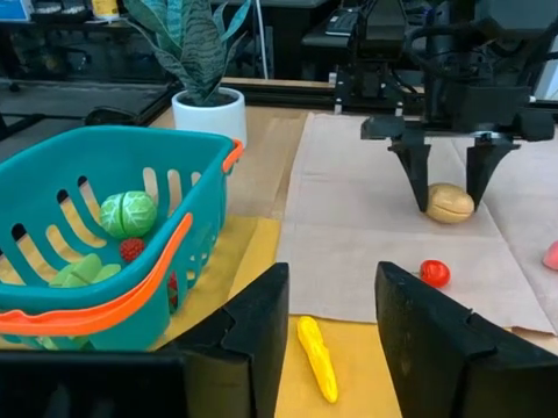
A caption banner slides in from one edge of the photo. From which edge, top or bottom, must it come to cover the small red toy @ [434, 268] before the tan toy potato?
bottom
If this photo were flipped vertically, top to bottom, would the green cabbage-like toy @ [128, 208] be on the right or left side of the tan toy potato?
left
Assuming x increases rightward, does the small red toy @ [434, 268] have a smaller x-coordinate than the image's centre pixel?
no
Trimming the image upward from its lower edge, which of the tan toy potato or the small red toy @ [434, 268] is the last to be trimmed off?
the tan toy potato
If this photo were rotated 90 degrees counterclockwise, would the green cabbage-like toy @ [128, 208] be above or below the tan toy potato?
below
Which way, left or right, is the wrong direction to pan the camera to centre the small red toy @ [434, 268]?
left
